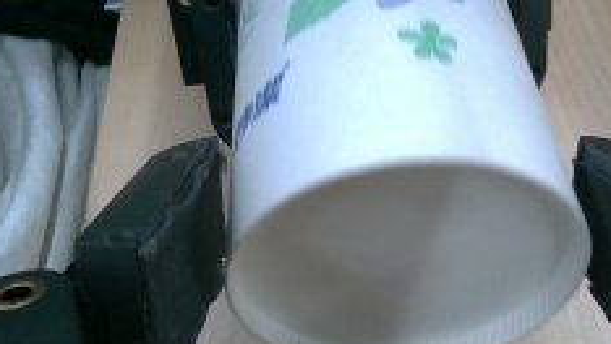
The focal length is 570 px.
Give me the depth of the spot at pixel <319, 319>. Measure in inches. 3.2
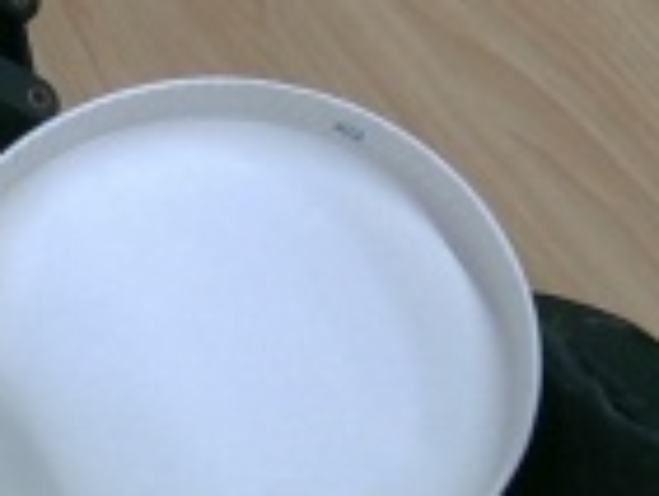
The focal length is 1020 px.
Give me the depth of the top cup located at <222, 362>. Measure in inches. 3.4
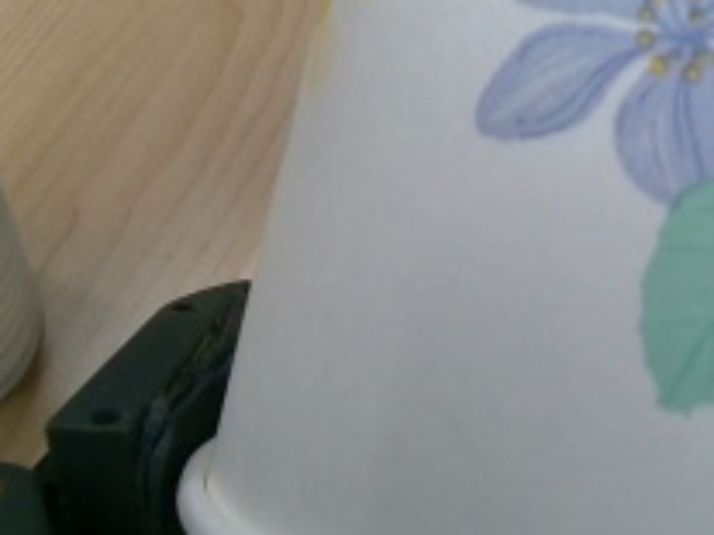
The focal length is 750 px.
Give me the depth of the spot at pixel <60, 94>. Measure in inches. 11.4
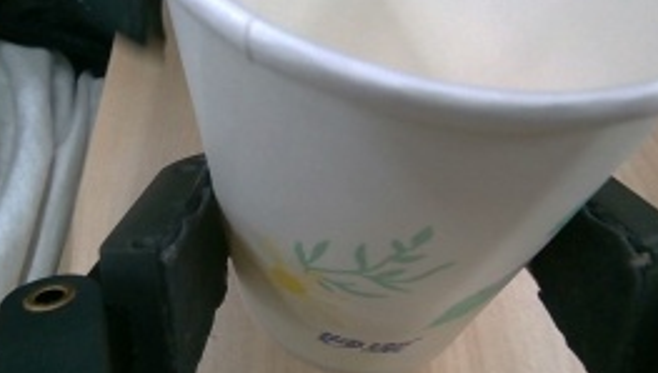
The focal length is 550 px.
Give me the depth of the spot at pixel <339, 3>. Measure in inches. 3.4
